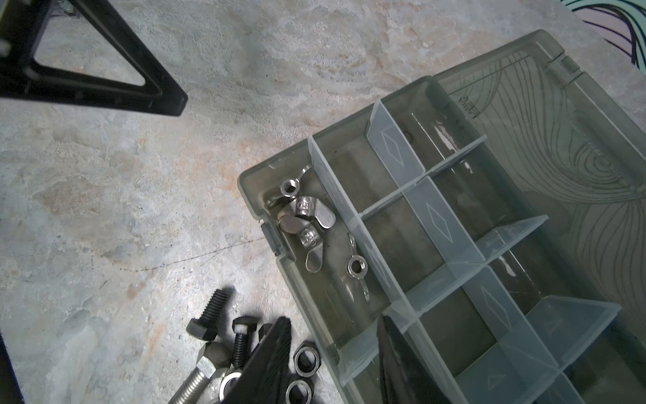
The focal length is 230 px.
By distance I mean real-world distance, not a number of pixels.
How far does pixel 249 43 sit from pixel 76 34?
0.642ft

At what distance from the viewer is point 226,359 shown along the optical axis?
0.181 meters

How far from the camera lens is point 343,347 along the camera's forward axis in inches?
7.51

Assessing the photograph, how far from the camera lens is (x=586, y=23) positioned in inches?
12.59

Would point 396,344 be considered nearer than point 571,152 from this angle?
Yes

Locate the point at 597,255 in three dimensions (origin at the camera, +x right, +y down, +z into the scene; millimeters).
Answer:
(263, 53, 224)

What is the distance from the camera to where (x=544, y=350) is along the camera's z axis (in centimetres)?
14.8

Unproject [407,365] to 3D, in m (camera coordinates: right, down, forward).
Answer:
(0.021, 0.043, 0.063)

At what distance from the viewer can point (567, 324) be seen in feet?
0.551

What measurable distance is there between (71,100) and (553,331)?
32.6cm

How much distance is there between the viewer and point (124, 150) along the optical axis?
23.1 centimetres

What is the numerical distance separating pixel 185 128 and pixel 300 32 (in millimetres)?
173

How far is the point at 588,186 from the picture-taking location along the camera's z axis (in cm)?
24.4

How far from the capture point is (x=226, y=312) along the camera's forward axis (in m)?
0.198

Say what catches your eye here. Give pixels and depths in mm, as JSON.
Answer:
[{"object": "loose nuts", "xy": [307, 360], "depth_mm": 190}, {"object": "divided container", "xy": [455, 342], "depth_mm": 196}]

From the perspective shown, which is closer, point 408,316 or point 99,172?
point 408,316

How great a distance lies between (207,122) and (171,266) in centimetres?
14.0

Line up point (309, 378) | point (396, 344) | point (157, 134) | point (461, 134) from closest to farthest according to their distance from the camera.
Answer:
point (396, 344)
point (309, 378)
point (461, 134)
point (157, 134)
